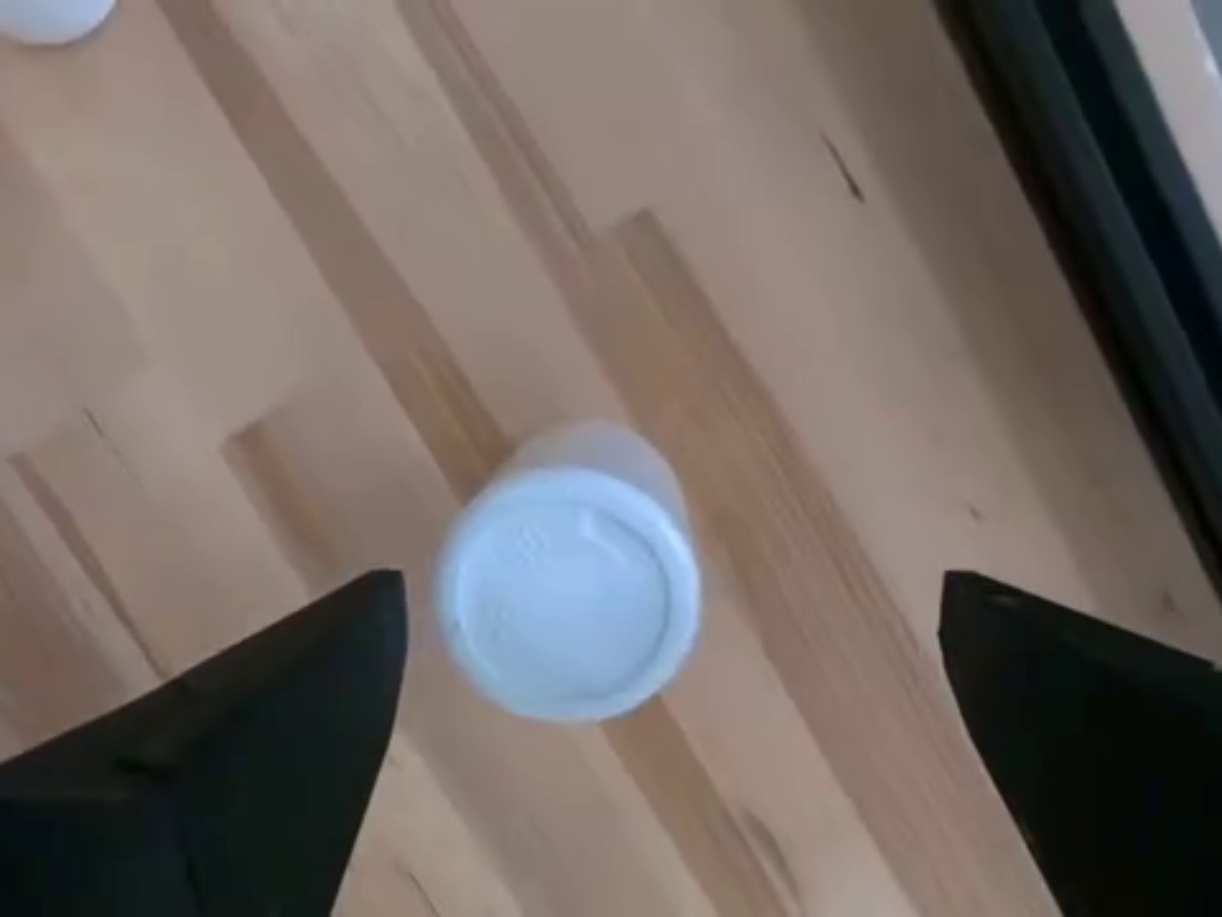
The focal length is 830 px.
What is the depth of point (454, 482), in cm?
18.9
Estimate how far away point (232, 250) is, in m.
0.18
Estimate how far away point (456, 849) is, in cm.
20.8
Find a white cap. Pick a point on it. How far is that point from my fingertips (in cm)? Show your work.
Where the fingertips would meet: pixel (687, 600), depth ≈ 10.9 cm
White cap: pixel (568, 576), depth ≈ 11.7 cm
Forward = object depth - fingertip depth = 11.7 - 10.9 = 0.8 cm
Right of the fingertips ≈ -1.6 cm
Down from the fingertips ≈ -0.2 cm
Straight-line distance = √(forward² + right² + down²) = √(0.8² + (-1.6)² + (-0.2)²) = 1.8 cm
